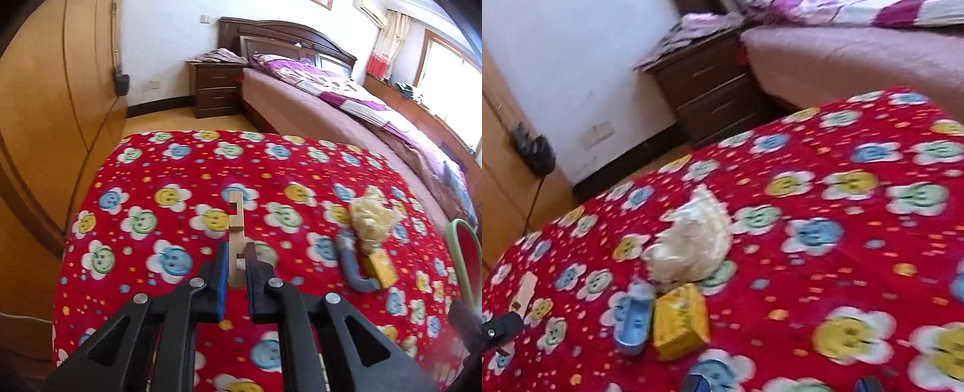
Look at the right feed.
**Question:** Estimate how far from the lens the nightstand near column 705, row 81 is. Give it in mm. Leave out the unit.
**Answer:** 1731

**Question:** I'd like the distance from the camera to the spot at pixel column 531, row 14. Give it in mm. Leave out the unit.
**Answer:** 1669

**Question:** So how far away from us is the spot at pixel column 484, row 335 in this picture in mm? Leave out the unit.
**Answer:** 193

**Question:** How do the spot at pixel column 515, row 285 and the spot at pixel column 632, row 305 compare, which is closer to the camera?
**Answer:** spot at pixel column 632, row 305

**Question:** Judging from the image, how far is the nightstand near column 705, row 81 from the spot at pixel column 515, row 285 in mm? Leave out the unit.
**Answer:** 1461

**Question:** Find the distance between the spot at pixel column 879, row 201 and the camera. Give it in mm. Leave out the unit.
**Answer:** 249

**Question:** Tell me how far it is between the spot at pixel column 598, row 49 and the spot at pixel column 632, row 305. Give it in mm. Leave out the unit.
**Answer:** 1881

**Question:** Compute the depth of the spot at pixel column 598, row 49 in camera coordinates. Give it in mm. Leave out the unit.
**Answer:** 1847

